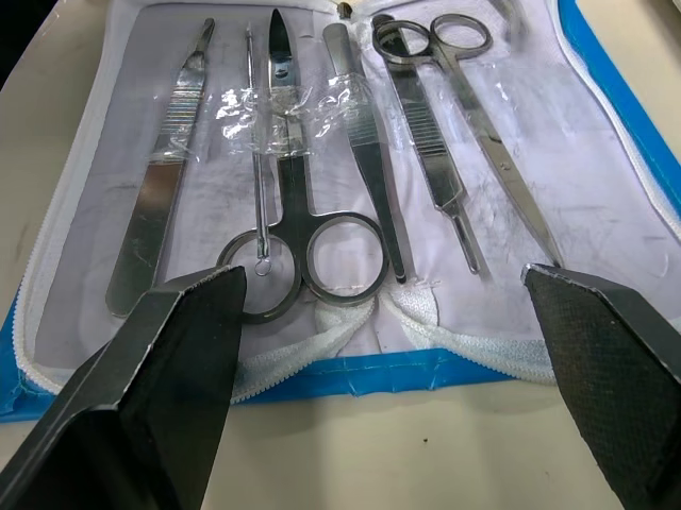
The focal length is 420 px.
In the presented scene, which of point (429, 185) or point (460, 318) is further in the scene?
point (429, 185)

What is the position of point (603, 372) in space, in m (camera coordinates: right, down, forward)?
(0.046, 0.021, 0.072)

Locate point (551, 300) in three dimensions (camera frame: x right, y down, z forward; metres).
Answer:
(0.045, 0.011, 0.089)

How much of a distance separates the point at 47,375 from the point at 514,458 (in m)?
0.10

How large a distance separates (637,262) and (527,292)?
0.03m

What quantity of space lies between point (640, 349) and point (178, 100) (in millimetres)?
145

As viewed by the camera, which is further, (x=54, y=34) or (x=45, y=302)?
(x=54, y=34)

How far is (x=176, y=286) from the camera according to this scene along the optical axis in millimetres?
80

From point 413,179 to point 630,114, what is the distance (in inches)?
2.86

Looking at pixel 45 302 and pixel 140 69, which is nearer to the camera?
pixel 45 302

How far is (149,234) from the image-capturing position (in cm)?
11.1

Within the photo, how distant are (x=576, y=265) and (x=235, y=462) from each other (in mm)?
89

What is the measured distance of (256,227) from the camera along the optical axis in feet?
0.37

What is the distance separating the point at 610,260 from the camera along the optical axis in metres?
0.10

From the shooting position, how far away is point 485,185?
117mm

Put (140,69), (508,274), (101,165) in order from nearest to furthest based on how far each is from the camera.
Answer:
(508,274) → (101,165) → (140,69)

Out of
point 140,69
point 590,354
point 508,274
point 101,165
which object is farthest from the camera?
point 140,69

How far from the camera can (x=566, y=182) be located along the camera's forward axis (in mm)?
115

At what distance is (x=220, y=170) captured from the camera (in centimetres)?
12.5

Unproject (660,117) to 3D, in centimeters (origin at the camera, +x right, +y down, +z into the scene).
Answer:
(9.8, -4.0, 12.7)

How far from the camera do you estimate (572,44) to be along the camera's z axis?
5.92 inches

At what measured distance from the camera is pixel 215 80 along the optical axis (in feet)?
0.49

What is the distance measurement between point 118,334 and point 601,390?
82mm
